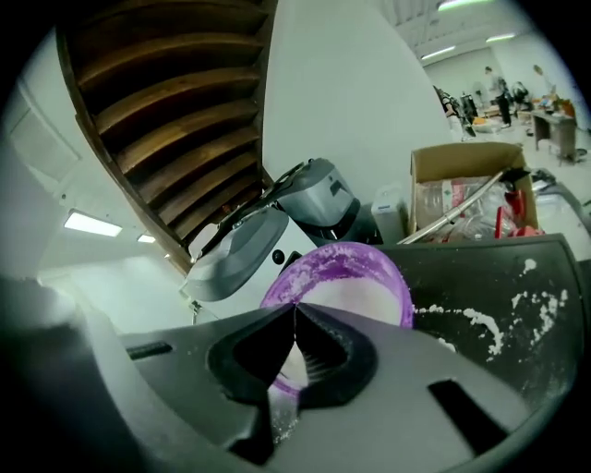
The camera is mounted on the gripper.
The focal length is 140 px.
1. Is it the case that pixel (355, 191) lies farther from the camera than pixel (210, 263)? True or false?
true
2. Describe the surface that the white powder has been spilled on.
The powder is spilled on a dark, flat tabletop.
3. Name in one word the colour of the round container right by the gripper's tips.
Purple
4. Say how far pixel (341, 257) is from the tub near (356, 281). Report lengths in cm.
approx. 4.8cm
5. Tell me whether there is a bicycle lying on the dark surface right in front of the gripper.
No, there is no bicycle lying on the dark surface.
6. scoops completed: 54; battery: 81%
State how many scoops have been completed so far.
54 scoops have been completed so far.
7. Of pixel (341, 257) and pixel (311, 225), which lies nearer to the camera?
pixel (341, 257)
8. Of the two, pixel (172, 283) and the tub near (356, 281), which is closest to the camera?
the tub near (356, 281)
